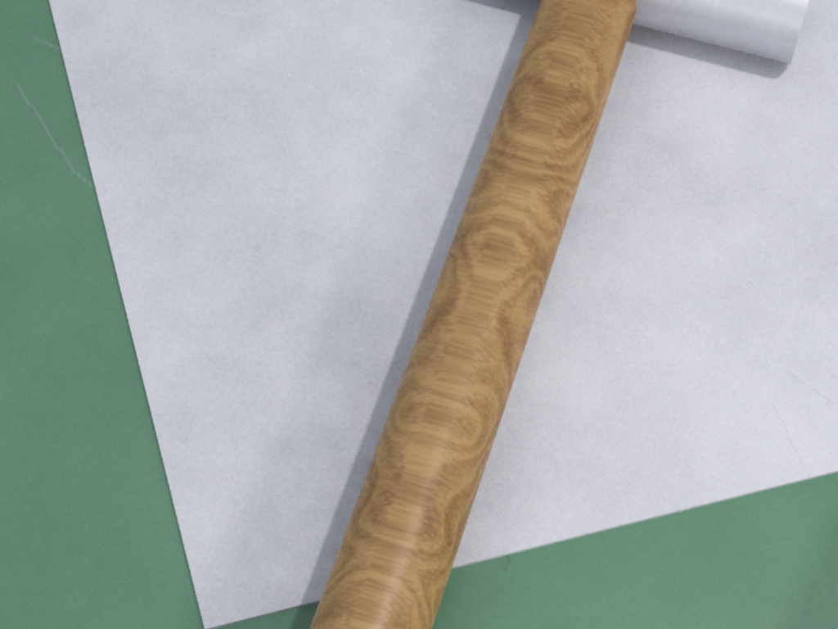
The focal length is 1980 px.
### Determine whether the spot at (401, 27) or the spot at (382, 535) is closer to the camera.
spot at (382, 535)

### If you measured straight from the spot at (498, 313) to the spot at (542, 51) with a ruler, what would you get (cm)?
8.0

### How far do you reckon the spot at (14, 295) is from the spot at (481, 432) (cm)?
12.5

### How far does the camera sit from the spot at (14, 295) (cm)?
48.7

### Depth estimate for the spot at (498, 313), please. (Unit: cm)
45.8

